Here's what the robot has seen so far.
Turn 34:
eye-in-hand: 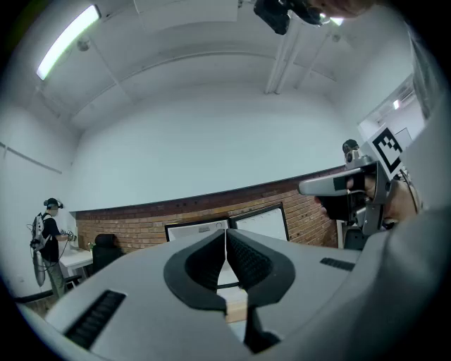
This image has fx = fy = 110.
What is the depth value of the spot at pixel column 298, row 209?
approx. 1029 mm
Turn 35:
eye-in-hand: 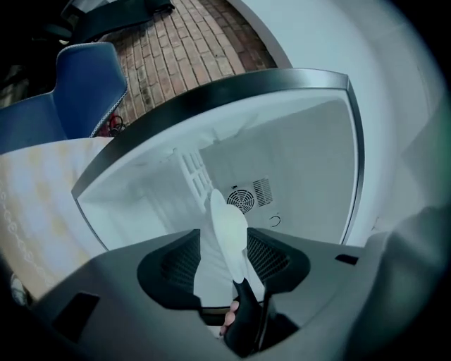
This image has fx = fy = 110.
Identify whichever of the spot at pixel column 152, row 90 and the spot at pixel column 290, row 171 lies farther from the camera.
the spot at pixel column 152, row 90
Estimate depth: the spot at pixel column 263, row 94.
approx. 62 mm
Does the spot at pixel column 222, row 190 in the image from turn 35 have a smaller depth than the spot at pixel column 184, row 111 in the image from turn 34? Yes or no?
yes
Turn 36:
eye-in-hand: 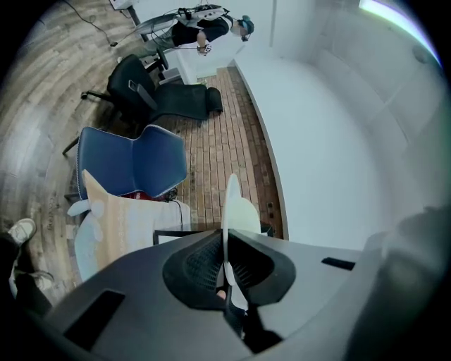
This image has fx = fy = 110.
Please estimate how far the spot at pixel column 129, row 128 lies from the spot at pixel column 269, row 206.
approx. 1679 mm
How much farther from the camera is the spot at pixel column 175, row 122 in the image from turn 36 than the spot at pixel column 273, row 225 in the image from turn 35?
730 mm
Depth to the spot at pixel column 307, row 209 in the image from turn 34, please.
approx. 1029 mm
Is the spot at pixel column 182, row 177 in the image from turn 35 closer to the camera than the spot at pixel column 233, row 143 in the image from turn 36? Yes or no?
yes
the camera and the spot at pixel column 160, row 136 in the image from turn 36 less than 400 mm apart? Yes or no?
no
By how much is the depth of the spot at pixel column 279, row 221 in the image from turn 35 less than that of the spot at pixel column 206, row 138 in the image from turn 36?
621 mm
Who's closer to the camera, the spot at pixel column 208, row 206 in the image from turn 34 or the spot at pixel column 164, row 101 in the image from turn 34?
the spot at pixel column 208, row 206 in the image from turn 34
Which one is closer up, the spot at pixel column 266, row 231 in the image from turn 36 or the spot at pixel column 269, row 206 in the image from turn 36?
the spot at pixel column 266, row 231 in the image from turn 36
